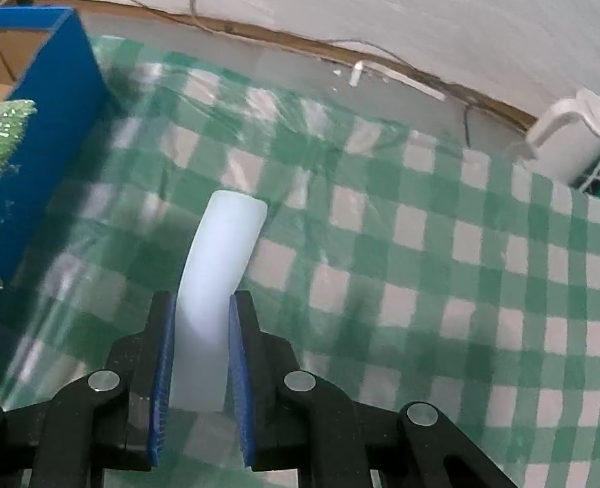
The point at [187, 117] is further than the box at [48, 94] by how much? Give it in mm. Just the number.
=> 82
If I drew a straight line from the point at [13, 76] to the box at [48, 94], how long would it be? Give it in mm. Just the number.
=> 159
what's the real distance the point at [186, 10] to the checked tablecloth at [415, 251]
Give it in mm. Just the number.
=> 853
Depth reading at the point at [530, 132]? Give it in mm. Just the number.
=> 719
